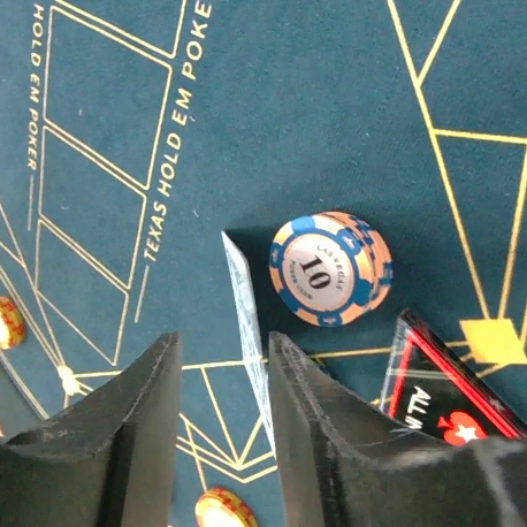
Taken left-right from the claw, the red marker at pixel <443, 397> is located 0.077 metres right.
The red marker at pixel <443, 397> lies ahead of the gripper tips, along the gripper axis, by 0.006 metres.
